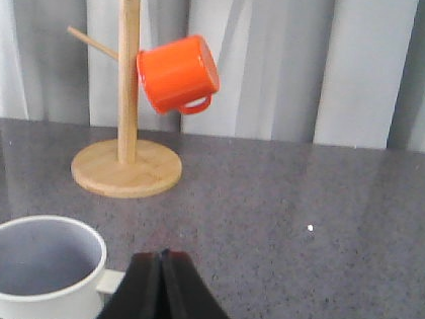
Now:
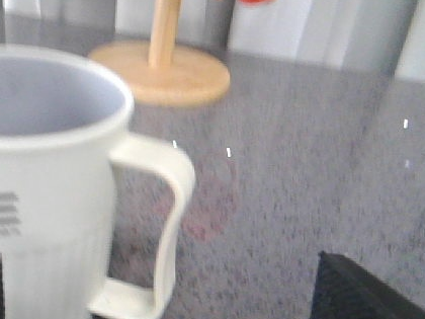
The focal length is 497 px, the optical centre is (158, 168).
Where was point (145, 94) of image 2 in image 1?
[117, 191]
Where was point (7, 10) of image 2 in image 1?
[1, 118]
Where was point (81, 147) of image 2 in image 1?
[82, 289]
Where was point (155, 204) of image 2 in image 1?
hidden
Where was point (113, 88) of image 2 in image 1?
[95, 239]
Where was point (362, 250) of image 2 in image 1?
[269, 304]
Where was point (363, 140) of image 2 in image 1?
[280, 210]
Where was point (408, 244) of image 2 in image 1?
[301, 295]
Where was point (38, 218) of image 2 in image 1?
out of view
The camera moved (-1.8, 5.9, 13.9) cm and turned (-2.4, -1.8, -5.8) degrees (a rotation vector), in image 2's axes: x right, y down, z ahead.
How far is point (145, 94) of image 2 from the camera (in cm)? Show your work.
Match in image 1: (117, 191)
Lens distortion: small
Without the rotation = (117, 191) rotated by (2.4, 1.8, 5.8) degrees = (132, 167)
Disparity in y = 167 - 94 = 73 px
Pixels from centre = 167 - 168 = -1 px
Depth = (focal length * move down - pixels from centre * move ahead) / disparity = (497 * 5.9 - (-1) * 13.9) / 73 = (2932.3 - (-13.9)) / 73 = 2946.2 / 73 = 40.4 cm
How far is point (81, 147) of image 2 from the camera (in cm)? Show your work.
Match in image 1: (82, 289)
Lens distortion: small
Without the rotation = (82, 289) rotated by (2.4, 1.8, 5.8) degrees = (88, 259)
Disparity in y = 259 - 147 = 112 px
Pixels from centre = 259 - 168 = 91 px
Depth = (focal length * move down - pixels from centre * move ahead) / disparity = (497 * 5.9 - 91 * 13.9) / 112 = (2932.3 - 1264.9) / 112 = 1667.4 / 112 = 14.9 cm
